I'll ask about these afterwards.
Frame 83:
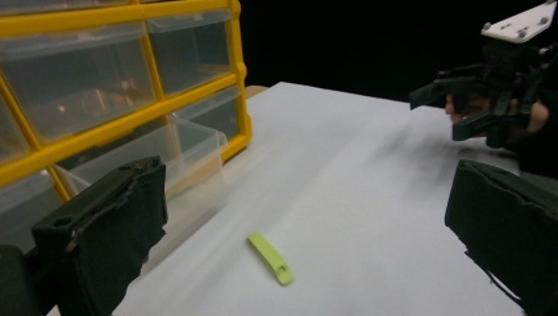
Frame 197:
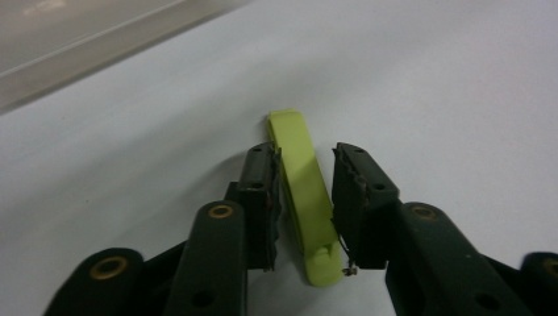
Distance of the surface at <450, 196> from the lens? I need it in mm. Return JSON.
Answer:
{"value_mm": 119}
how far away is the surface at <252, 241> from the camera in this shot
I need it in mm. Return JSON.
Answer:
{"value_mm": 75}
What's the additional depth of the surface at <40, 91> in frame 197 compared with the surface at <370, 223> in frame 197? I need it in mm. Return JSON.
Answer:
{"value_mm": 36}
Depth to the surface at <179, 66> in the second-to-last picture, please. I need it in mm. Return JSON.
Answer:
{"value_mm": 321}
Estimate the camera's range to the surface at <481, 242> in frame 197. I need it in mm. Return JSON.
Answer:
{"value_mm": 114}
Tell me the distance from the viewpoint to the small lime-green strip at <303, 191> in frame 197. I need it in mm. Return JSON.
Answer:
{"value_mm": 89}
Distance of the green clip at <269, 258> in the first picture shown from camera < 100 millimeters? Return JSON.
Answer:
{"value": false}
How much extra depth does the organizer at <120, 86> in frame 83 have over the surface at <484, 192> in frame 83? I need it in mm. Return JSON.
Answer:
{"value_mm": 197}
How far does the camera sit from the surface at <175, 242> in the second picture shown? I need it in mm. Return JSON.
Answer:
{"value_mm": 97}
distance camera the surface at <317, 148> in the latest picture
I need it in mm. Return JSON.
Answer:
{"value_mm": 117}
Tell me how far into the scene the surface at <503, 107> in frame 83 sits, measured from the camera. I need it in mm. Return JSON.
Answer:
{"value_mm": 303}
